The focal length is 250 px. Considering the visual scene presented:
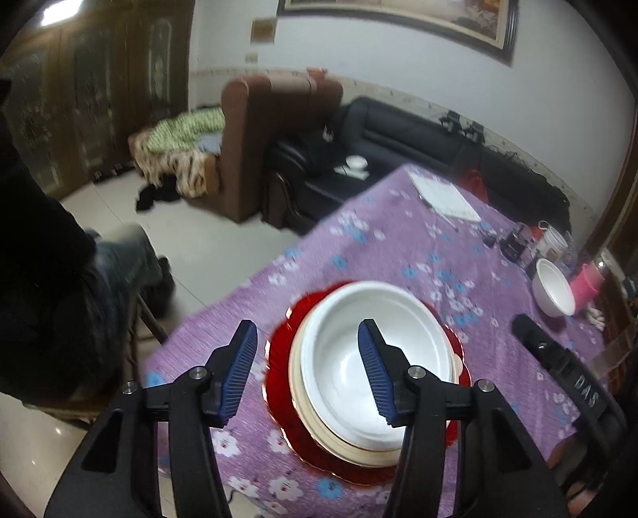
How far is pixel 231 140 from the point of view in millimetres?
1130

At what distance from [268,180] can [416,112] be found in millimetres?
1142

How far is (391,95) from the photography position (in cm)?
138.9

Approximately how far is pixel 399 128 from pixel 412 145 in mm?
137

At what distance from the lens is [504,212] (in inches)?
45.11

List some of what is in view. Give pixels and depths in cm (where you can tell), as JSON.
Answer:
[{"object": "white bowl", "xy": [345, 372]}, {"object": "cream dish", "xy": [297, 382], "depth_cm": 14.0}]

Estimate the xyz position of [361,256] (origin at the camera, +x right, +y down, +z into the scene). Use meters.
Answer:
(0.079, -0.008, 0.349)

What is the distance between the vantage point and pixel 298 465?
149 millimetres

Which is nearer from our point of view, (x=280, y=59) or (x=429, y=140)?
(x=429, y=140)

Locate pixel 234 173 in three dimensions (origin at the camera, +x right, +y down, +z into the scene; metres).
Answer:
(-0.398, -0.488, 1.263)

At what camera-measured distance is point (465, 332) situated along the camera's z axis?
0.909 ft

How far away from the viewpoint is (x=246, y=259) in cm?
132.5

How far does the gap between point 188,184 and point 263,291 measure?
1.51m

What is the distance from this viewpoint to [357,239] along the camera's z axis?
14.59 inches

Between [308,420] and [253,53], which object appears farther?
[253,53]

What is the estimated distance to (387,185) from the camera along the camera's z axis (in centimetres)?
53.5

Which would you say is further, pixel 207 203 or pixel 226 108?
pixel 207 203

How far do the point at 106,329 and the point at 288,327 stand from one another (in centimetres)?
39.7
